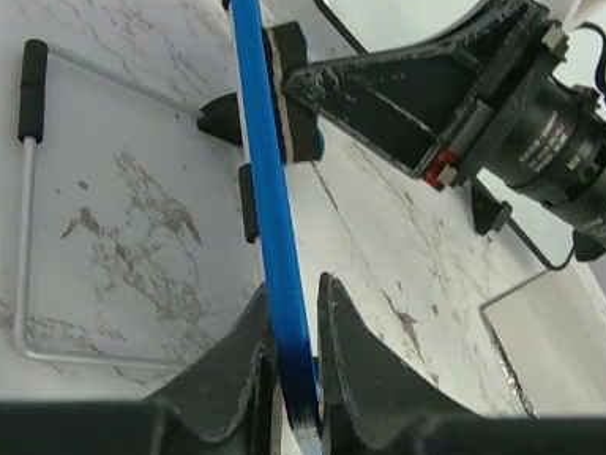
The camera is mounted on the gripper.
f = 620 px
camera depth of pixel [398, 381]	3.5 in
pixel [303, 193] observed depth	16.3 in
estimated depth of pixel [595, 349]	28.3 in
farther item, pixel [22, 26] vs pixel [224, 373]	pixel [22, 26]
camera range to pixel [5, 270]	9.5 in
